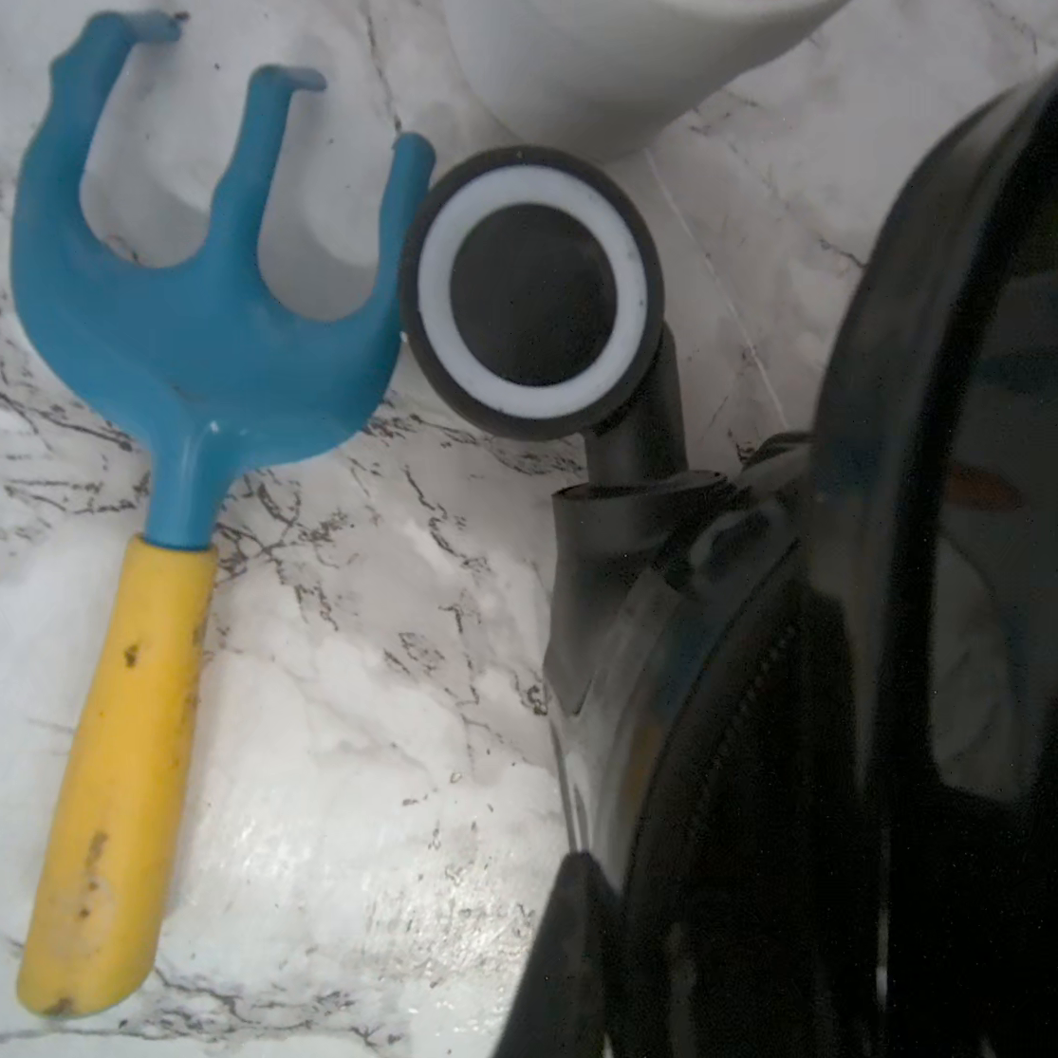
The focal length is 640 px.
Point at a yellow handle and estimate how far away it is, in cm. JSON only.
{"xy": [120, 780], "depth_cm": 13.9}
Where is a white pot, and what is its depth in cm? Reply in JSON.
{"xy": [631, 32], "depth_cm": 10.4}
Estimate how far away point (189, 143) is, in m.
0.151
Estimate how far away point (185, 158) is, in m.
0.151
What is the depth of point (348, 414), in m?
0.144
